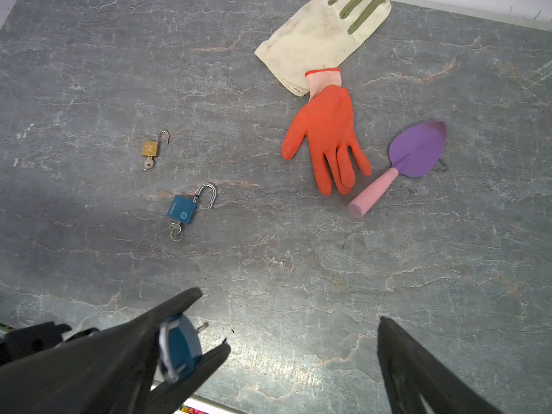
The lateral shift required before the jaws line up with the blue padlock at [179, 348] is 3.9 cm left.
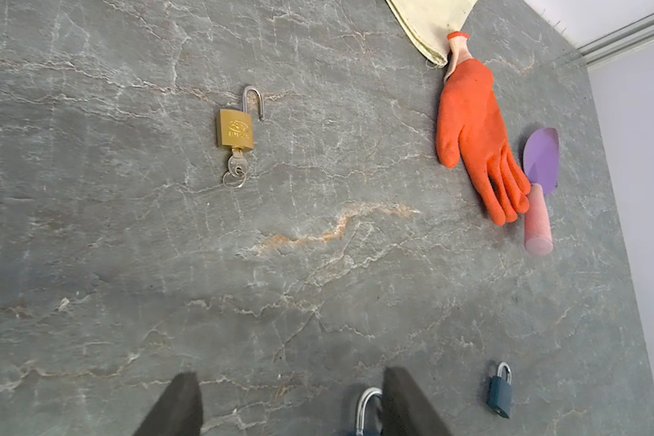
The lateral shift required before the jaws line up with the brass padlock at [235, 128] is 3.0 cm left.
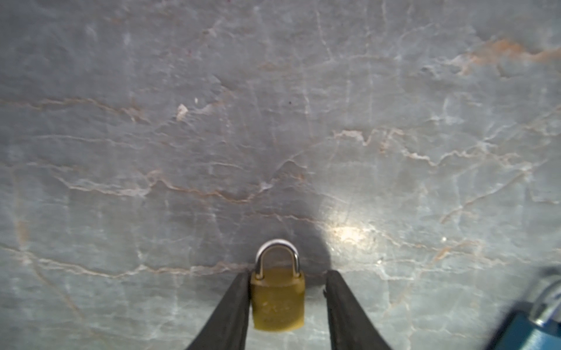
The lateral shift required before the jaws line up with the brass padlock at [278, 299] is 0.2 cm left.
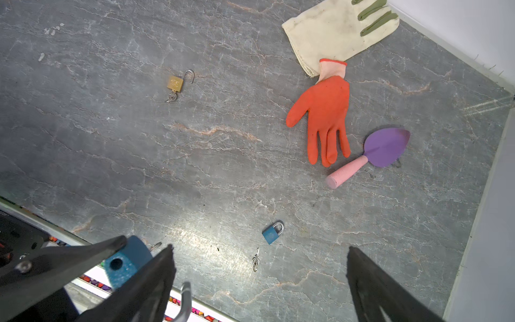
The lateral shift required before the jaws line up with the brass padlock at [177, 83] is 15.6 cm left.
